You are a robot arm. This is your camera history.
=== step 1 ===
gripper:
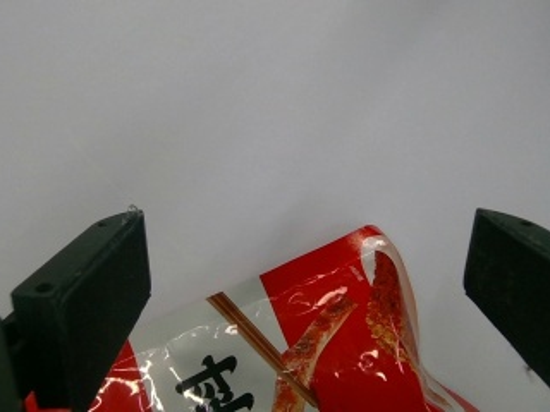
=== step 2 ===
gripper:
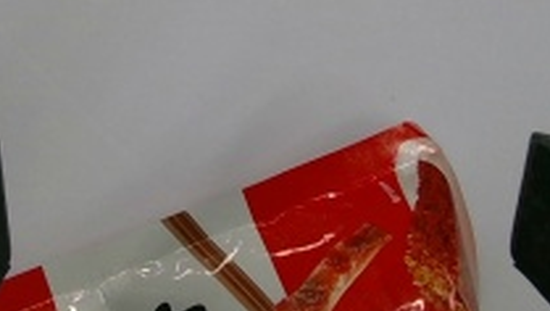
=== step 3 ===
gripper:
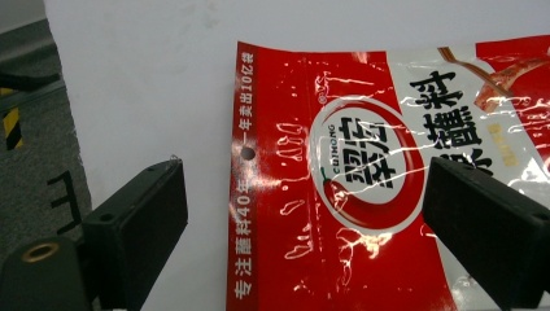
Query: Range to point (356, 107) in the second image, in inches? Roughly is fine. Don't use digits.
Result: Eleven inches.
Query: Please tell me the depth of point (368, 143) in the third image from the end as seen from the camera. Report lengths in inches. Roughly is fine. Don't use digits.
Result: Eleven inches.
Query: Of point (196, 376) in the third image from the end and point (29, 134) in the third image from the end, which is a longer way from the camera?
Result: Point (29, 134) in the third image from the end.
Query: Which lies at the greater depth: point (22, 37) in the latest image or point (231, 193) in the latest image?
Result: Point (22, 37) in the latest image.
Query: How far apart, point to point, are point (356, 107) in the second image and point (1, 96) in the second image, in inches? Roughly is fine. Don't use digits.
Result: Six inches.
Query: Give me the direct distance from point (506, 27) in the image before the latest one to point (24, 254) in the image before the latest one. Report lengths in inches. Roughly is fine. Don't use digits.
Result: Ten inches.
